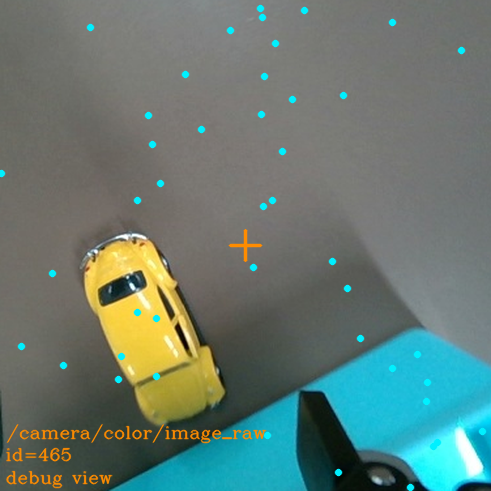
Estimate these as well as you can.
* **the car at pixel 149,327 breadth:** 5 centimeters.
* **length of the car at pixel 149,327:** 11 centimeters.
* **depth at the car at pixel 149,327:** 26 centimeters.
